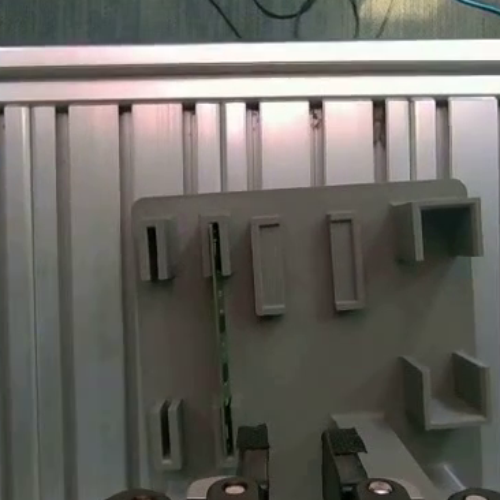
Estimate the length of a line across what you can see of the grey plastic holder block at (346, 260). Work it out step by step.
Real size: about 5.8 cm
Opposite edges: (343, 212), (350, 310)
Size in pixels = sqrt((350 - 343)^2 + (310 - 212)^2) = 98 px
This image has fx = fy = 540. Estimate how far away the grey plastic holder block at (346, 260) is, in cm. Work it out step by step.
Distance from the camera = focal length * real size / size in pixels = 540 * 5.8 / 98 = 32.0 cm
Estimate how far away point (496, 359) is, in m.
0.341
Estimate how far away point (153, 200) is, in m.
0.331
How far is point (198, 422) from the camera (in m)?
0.331
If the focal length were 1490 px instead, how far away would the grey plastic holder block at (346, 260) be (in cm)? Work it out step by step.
Distance from the camera = focal length * real size / size in pixels = 1490 * 5.8 / 98 = 88.2 cm
